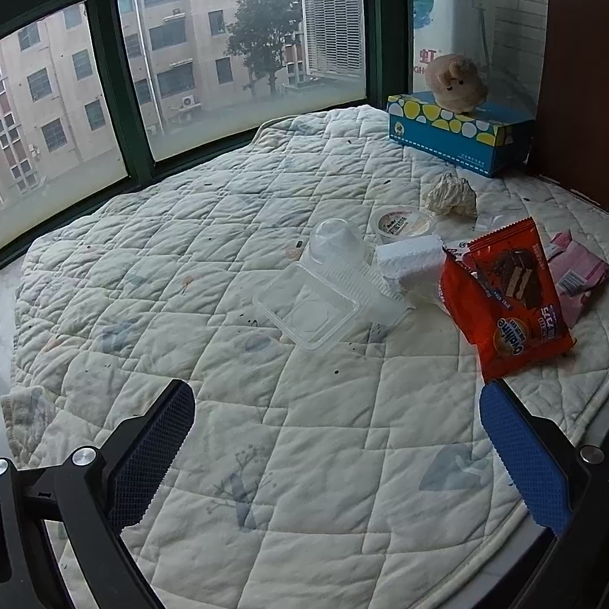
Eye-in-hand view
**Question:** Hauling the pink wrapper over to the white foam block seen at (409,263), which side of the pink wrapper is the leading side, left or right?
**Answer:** left

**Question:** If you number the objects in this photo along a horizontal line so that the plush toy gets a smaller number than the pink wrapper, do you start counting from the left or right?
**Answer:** left

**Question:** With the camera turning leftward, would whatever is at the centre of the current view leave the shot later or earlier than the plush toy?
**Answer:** later

